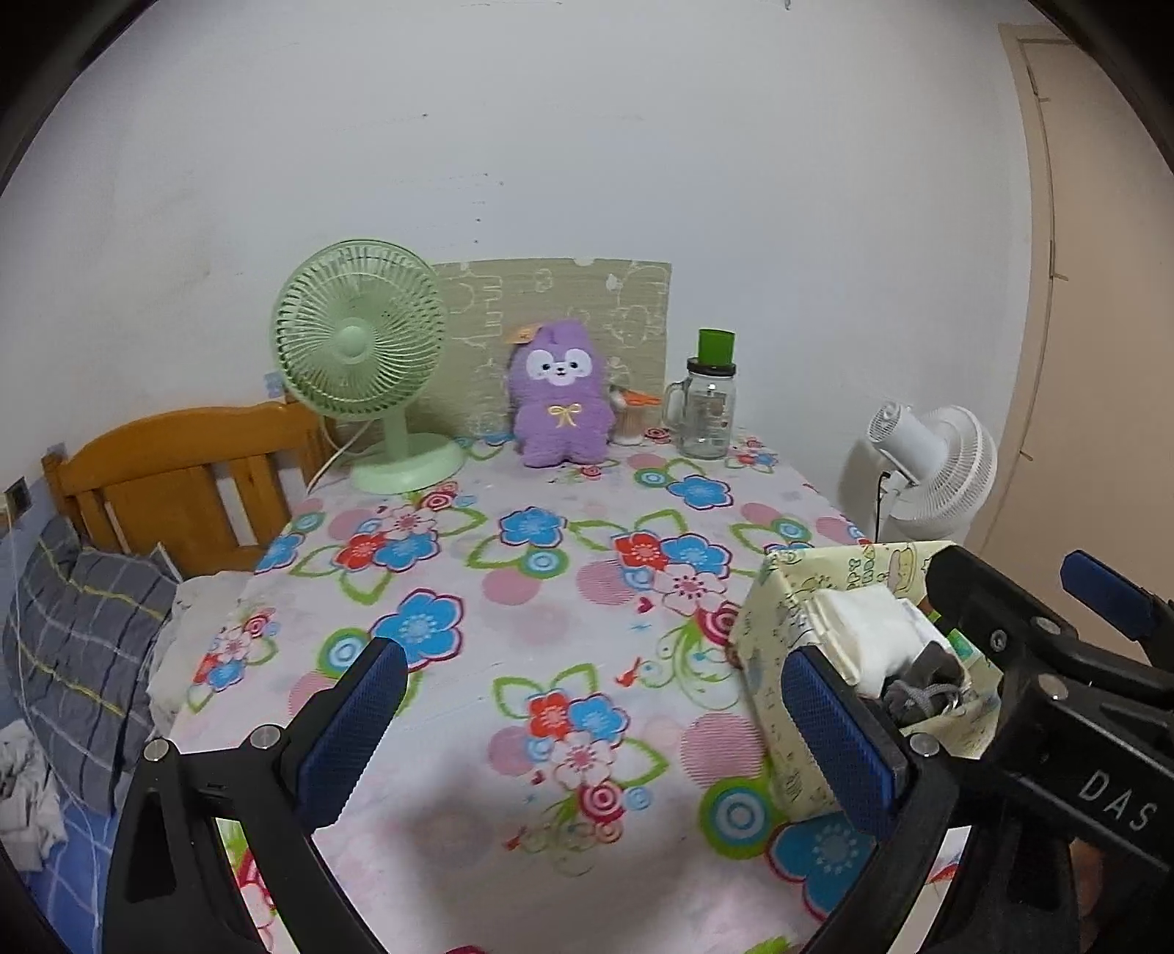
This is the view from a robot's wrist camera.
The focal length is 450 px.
Question: Suppose the robot picks up the green lid near [715, 346], then the green desk fan near [356, 329]. Which way does its hand move between the picks, left or right?
Answer: Left

Question: To decrease the gap between the green desk fan near [356, 329] and the purple plush toy near [564, 419] by moving only the green desk fan near [356, 329], do I sweep it left or right in the image?
Answer: Right

Question: Would a camera move just long enough to touch the purple plush toy near [564, 419] be too short to touch the green desk fan near [356, 329]?
Answer: No

